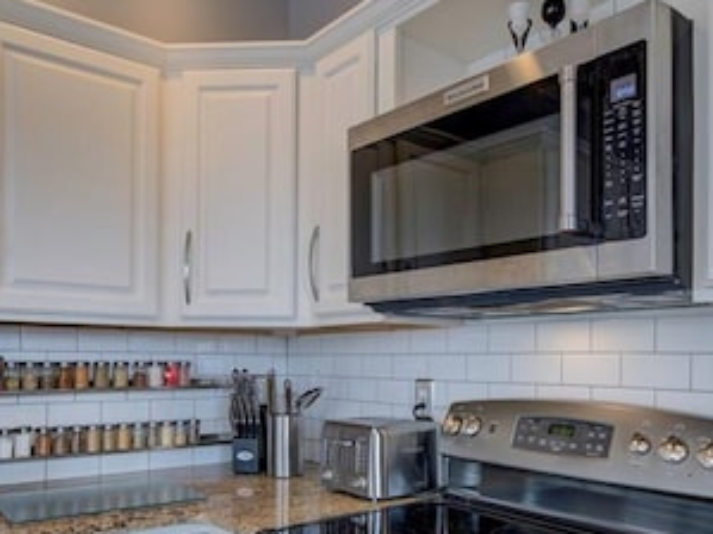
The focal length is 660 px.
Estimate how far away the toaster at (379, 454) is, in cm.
182.0
